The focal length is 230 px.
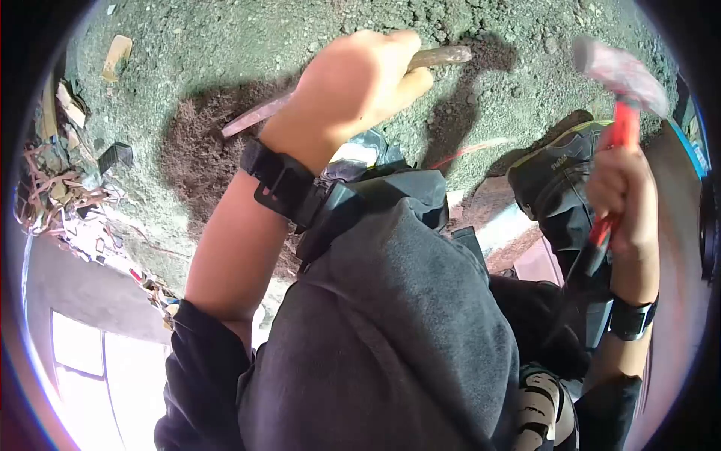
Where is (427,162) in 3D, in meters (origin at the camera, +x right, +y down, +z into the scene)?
(0.105, -0.112, 0.371)

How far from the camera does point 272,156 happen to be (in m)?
0.131

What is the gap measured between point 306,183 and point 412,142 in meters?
0.239

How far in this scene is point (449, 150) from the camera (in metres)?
0.349

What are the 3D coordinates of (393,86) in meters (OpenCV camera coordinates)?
(0.018, -0.093, 0.129)

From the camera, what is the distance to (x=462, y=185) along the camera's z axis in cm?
44.8

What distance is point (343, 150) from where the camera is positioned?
264 mm

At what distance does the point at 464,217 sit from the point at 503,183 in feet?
0.561

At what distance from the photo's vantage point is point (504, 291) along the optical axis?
29.0 centimetres

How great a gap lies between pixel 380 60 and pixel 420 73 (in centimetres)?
3.7

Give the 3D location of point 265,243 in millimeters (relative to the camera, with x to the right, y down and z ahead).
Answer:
(-70, 10, 150)

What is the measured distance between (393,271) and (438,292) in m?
0.026

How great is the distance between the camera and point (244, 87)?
0.213m

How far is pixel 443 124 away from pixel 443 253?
250mm

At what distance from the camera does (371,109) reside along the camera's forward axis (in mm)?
138

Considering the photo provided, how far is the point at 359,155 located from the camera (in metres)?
0.271

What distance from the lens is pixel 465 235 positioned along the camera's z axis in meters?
0.257
